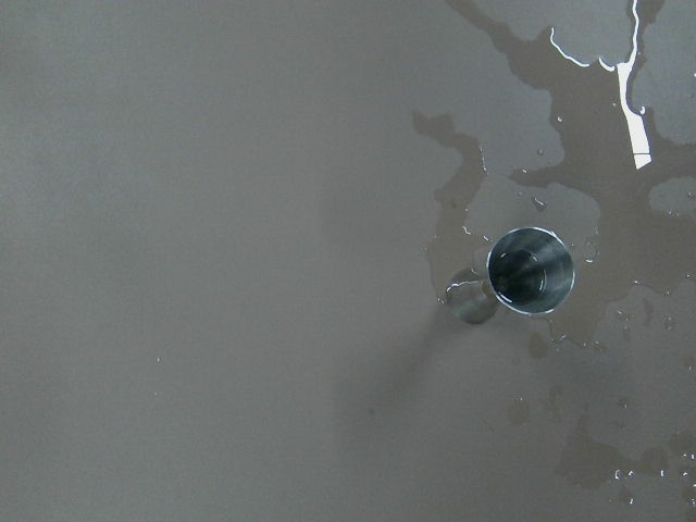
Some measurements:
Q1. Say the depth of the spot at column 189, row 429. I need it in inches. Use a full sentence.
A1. The distance from the camera to the spot at column 189, row 429 is 14.3 inches.

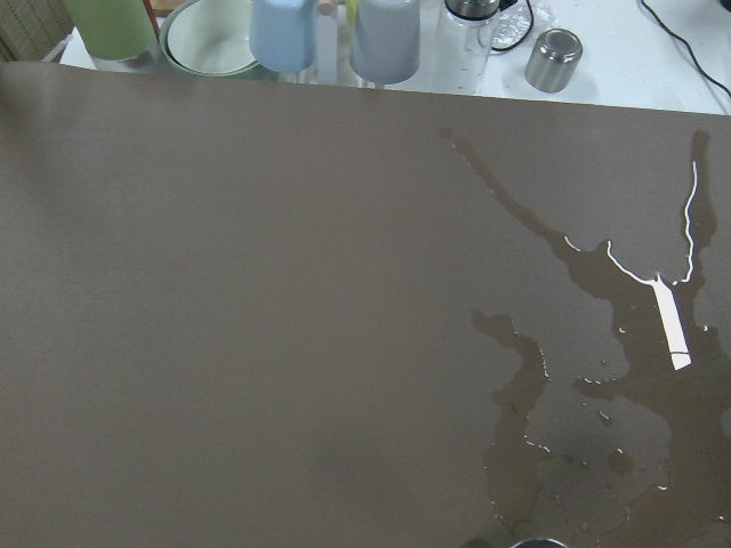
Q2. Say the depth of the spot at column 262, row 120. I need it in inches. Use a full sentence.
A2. The distance from the camera to the spot at column 262, row 120 is 19.3 inches.

